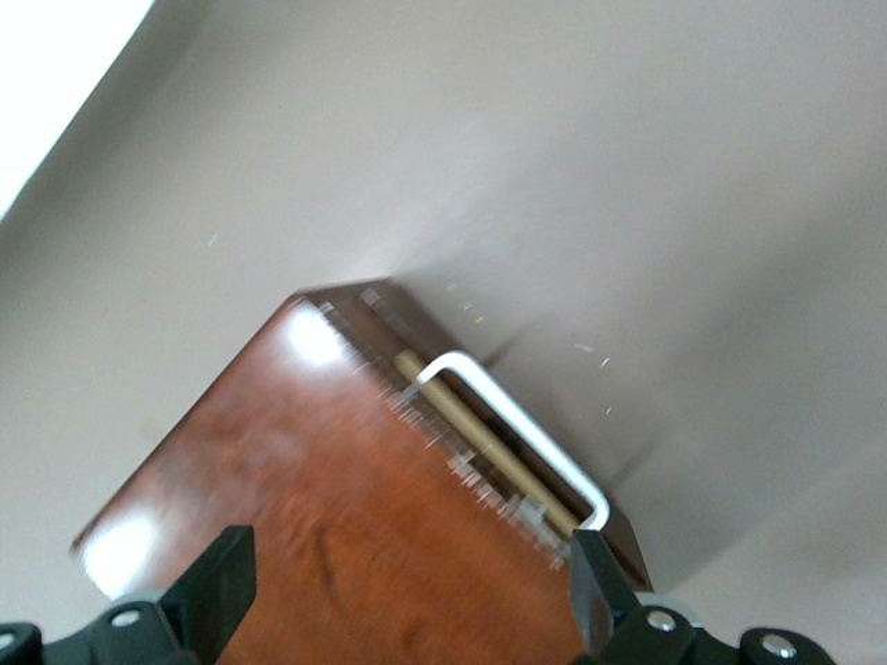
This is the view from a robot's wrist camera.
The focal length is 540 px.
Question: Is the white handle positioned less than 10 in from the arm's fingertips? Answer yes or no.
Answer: Yes.

